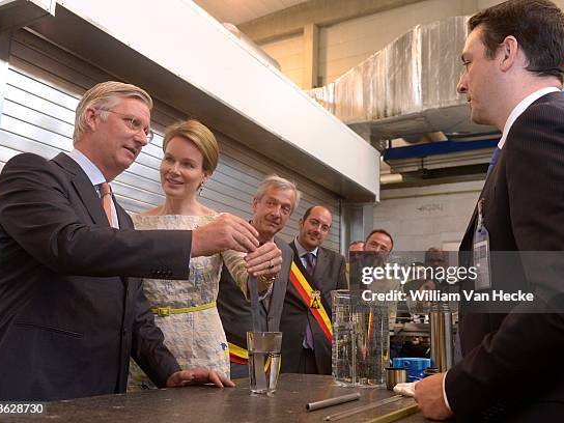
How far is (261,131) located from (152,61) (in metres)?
1.09

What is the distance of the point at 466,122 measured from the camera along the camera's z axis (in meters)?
4.71

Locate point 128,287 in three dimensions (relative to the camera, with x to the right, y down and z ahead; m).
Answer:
(-0.36, 0.18, 1.24)

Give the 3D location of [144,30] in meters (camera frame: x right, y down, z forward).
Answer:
(-0.64, -0.85, 2.52)

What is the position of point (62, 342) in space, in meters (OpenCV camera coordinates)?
(-0.44, 0.27, 1.09)

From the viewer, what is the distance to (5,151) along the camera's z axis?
220 cm

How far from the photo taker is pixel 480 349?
2.56ft

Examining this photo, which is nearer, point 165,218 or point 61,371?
point 61,371

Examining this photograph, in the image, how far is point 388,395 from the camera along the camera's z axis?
1.06 metres

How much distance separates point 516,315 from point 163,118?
2674 mm

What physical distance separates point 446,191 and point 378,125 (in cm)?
140

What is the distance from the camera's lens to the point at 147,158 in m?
3.00

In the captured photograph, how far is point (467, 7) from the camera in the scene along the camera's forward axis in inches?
226

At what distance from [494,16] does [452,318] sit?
0.79 m

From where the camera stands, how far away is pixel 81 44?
2.42 meters

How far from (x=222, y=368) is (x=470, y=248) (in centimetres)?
95

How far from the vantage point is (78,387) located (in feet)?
3.60

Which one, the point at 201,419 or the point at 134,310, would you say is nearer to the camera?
the point at 201,419

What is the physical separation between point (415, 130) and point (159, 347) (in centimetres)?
402

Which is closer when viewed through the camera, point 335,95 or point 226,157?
point 226,157

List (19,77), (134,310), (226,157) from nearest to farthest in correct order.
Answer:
(134,310) < (19,77) < (226,157)

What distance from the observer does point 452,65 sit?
4.33 metres

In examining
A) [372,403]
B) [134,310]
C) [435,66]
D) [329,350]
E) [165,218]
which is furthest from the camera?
[435,66]
